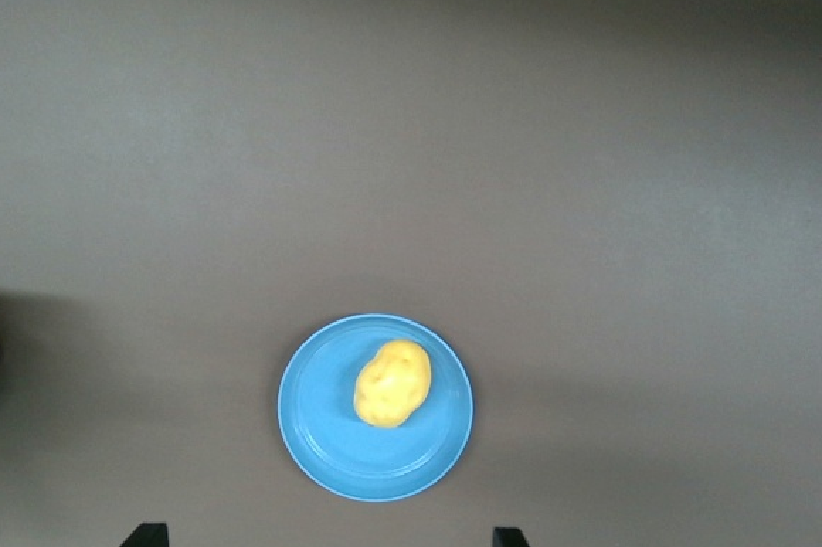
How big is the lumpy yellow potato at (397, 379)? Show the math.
Physical size ≈ 9.1 cm
Edge pixels: (363, 418), (424, 350)
Apparent size = sqrt((424 - 363)^2 + (418 - 350)^2) = 91 px
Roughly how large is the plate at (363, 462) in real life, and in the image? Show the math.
Physical size ≈ 19.8 cm
Edge pixels: (278, 407), (472, 407)
Apparent size = 472 - 278 = 194 px
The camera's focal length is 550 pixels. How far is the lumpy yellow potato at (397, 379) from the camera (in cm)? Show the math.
Distance = focal length * physical size / apparent size = 550 * 9.1 / 91 = 55.0 cm
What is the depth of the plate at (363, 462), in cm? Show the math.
Distance = focal length * physical size / apparent size = 550 * 19.8 / 194 = 56.1 cm
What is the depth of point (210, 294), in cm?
56.7
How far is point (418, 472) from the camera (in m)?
0.57
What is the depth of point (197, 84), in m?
0.53
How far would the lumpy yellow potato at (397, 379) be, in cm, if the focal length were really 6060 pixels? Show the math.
Distance = focal length * physical size / apparent size = 6060 * 9.1 / 91 = 606.0 cm
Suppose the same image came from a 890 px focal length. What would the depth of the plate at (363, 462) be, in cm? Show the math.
Distance = focal length * physical size / apparent size = 890 * 19.8 / 194 = 90.8 cm
